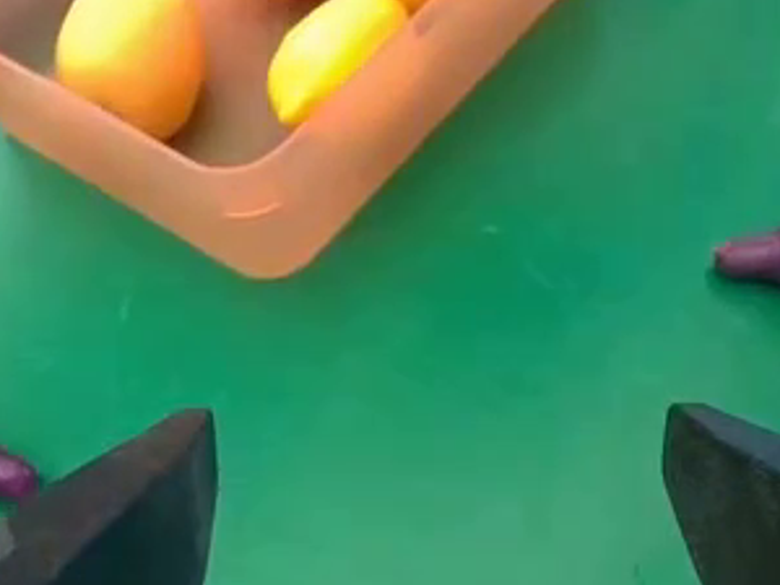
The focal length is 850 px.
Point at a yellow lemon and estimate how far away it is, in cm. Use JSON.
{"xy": [360, 16], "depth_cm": 31.1}
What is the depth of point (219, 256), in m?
0.300
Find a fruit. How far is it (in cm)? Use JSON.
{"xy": [128, 40], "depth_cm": 31.1}
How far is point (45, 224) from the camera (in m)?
0.328
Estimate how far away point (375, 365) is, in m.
0.277
